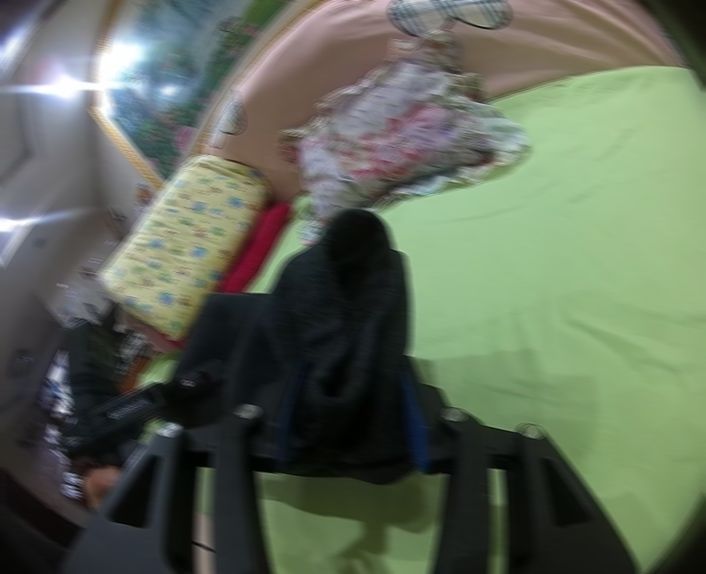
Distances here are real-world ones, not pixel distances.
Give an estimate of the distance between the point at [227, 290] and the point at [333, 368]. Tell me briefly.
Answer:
Just about 557 millimeters.
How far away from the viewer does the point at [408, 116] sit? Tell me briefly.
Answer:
Somewhere near 342 millimeters.
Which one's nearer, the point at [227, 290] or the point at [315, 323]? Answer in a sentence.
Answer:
The point at [315, 323] is closer.
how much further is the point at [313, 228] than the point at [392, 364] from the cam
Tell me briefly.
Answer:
Looks like 450 millimeters.
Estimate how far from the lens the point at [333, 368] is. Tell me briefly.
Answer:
About 98 millimeters from the camera.
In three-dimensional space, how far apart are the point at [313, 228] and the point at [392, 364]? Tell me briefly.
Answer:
roughly 487 millimeters
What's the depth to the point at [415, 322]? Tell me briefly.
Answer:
Around 251 millimeters.
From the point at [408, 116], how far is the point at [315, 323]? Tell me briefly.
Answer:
Close to 376 millimeters.
